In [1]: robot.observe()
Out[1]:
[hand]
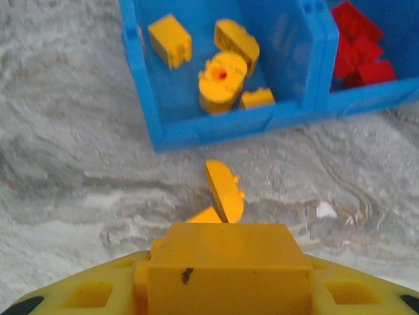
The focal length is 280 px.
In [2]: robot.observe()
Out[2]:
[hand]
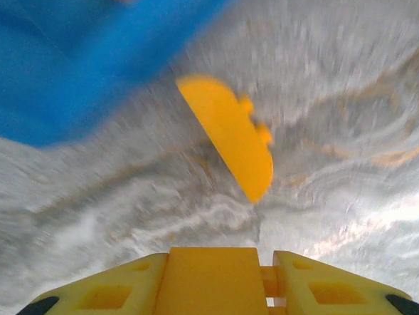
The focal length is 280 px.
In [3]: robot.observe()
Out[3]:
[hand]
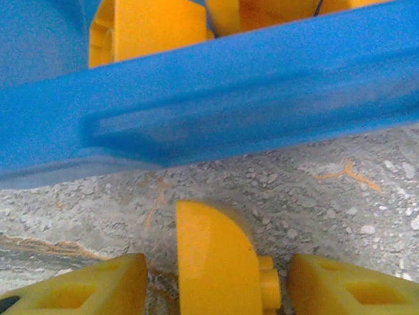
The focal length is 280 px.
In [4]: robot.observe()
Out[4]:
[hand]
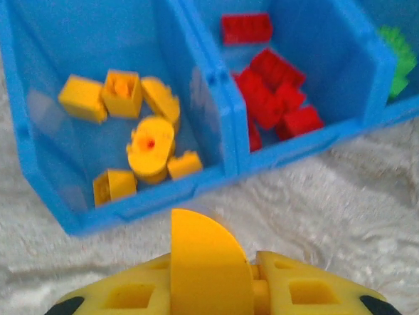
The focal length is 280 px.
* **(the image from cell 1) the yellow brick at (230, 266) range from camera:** 6cm.
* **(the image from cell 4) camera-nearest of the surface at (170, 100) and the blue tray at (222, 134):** The blue tray at (222, 134).
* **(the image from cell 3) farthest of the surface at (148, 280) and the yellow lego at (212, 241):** The surface at (148, 280).
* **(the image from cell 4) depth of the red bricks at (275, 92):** 33cm.
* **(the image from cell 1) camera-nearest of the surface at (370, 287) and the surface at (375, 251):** The surface at (370, 287).
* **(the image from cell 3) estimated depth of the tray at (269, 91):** 4cm.
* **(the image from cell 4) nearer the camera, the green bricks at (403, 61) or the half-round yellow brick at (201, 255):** The half-round yellow brick.
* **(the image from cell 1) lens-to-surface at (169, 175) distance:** 29cm.
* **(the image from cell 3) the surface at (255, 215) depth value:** 10cm.
